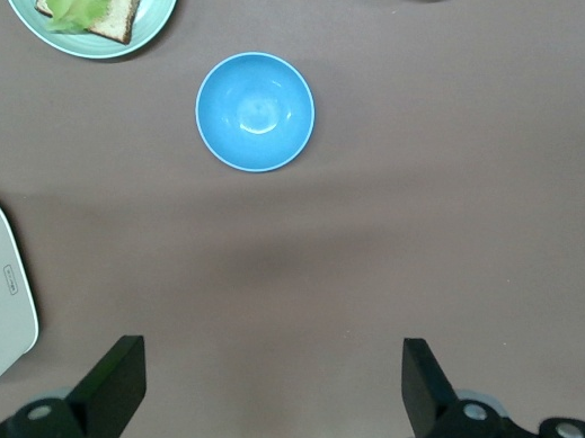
The real width of the blue bowl at (256, 107) is roughly 13.5 cm.
The blue bowl at (256, 107) lies at roughly 53.5 cm from the camera.
